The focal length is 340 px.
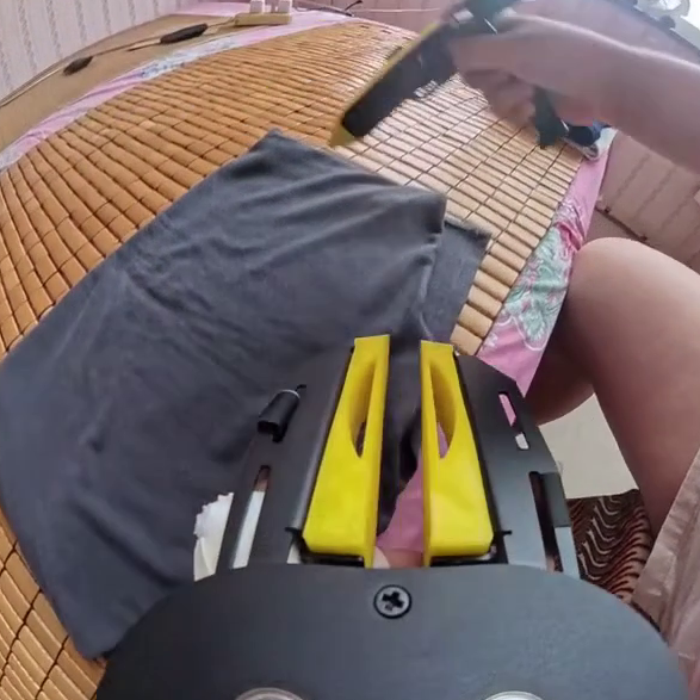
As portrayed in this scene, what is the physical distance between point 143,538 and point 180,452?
7.0 cm

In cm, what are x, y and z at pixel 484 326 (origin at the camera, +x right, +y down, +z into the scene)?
(12.3, -2.2, 29.0)

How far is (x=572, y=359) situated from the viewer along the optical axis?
1.228ft

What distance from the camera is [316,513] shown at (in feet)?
0.224

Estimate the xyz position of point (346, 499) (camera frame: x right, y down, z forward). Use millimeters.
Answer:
(-2, 33, 70)

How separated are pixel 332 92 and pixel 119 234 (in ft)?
1.409

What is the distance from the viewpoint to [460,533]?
0.198ft

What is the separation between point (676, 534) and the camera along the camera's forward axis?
16.4cm

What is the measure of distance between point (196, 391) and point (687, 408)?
0.415 meters

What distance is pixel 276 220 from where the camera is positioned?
0.322 m

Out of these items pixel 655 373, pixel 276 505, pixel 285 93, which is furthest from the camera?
pixel 285 93

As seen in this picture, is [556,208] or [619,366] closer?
[619,366]

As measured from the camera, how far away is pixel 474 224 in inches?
13.34

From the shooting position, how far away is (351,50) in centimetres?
63.3

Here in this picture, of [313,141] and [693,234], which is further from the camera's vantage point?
[693,234]

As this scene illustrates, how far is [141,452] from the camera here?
22.4 centimetres

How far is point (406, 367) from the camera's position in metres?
0.260

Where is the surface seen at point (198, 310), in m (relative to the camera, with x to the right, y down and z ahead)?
(-0.131, -0.032, 0.276)

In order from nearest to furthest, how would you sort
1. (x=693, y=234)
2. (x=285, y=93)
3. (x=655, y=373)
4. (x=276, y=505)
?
(x=276, y=505)
(x=655, y=373)
(x=285, y=93)
(x=693, y=234)

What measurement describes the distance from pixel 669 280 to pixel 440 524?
381 millimetres

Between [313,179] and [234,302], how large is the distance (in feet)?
0.563

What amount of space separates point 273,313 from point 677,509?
1.263 feet
